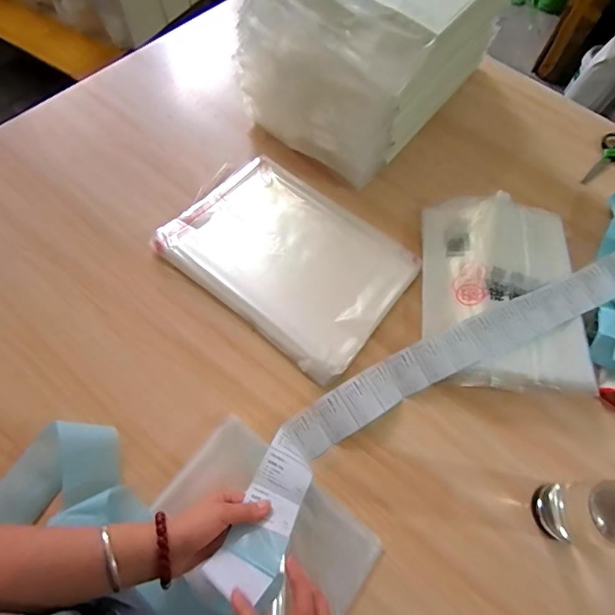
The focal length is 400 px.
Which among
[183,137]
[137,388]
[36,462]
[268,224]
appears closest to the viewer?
[36,462]

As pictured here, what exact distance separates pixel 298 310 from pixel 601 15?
217.3cm

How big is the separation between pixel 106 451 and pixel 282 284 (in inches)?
12.60

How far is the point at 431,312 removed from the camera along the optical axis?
23.38 inches

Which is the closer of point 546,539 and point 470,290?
point 546,539

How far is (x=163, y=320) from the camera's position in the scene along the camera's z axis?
593mm

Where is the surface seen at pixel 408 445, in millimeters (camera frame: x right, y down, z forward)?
(136, 187, 537)

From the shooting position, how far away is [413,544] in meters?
0.486

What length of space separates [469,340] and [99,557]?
1.623 ft

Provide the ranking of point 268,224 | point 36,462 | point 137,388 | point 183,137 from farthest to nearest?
point 183,137, point 268,224, point 137,388, point 36,462

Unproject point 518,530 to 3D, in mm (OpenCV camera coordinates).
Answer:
(260, 275, 493)

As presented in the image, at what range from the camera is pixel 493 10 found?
704 millimetres

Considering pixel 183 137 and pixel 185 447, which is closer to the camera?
pixel 185 447

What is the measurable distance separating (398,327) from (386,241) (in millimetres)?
154

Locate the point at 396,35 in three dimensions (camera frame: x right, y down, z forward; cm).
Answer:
(11.7, -35.8, 52.6)

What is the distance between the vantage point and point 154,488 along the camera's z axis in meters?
0.485

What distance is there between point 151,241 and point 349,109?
36.0 centimetres

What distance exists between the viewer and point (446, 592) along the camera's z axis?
0.460 metres

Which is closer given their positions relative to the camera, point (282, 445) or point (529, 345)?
point (282, 445)

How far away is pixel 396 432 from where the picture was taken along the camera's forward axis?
1.781 feet

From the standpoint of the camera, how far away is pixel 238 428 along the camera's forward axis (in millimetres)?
495

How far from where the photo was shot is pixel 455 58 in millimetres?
709

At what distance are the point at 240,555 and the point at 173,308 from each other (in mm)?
347
